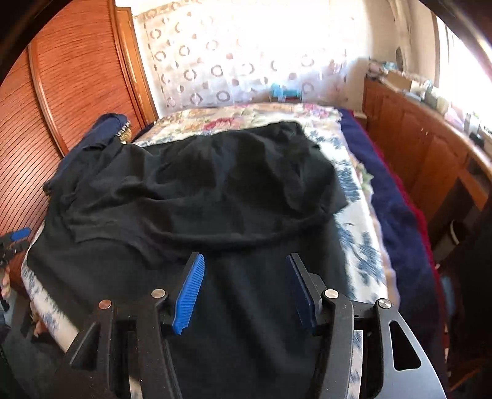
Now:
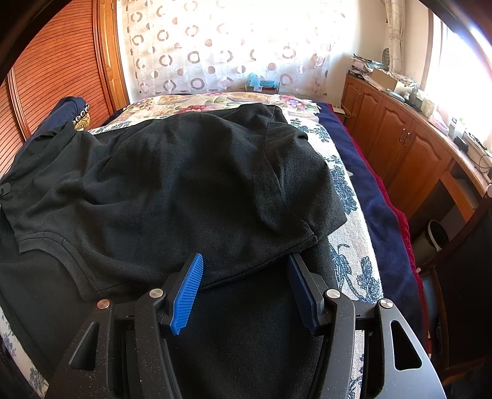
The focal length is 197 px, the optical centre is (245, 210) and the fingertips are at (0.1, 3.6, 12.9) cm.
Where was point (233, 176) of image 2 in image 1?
[268, 176]
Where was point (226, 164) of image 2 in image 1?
[262, 168]
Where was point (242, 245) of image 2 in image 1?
[276, 222]
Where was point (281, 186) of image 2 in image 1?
[301, 182]
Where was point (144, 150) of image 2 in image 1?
[199, 160]
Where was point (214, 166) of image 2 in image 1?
[253, 170]
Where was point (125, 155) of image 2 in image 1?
[183, 163]
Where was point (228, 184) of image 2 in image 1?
[264, 181]
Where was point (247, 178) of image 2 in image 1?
[278, 177]
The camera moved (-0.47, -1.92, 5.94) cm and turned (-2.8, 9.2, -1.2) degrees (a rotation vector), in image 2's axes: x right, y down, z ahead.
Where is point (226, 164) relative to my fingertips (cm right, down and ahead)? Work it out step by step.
Same point in image 1: (262, 168)
Lens distortion: small
With the camera's turn undone = (262, 168) rotated by (2.8, -9.2, 1.2) degrees = (231, 158)
Parallax in y = 158 - 164 = -6 px, too small to triangulate
Estimated depth ≈ 15.2 cm
Right of the camera ≈ -1.5 cm
Down from the camera ≈ -3.7 cm
From the fingertips = (right, down, depth) - fingertips = (-1.5, -3.7, 15.2) - (0.1, 3.6, 12.9) = (-1.6, -7.3, 2.3) cm
Between the fingers? no
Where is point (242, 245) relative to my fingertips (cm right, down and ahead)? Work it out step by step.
Same point in image 1: (276, 222)
Lens distortion: small
With the camera's turn undone = (276, 222) rotated by (2.8, -9.2, 1.2) degrees = (244, 213)
Parallax in y = 213 - 245 = -32 px
Pixels from centre = 213 - 210 = 3 px
Depth = (focal length × move down - pixels from centre × move ahead) / parallax = (197 × (-1.92) - 3 × 5.94) / (-32) = (-378.24 - 17.82) / (-32) = -396.06 / (-32) = 12.4 cm
Right of the camera = (x - centre x) × depth / focal length = (242 - 245) × 12.4 / 197 = -0.2 cm
Down from the camera = (y - centre y) × depth / focal length = (245 - 210) × 12.4 / 197 = 2.2 cm
From the fingertips = (right, down, depth) - fingertips = (-0.2, 2.2, 12.4) - (0.1, 3.6, 12.9) = (-0.3, -1.4, -0.5) cm
Between the fingers? maybe
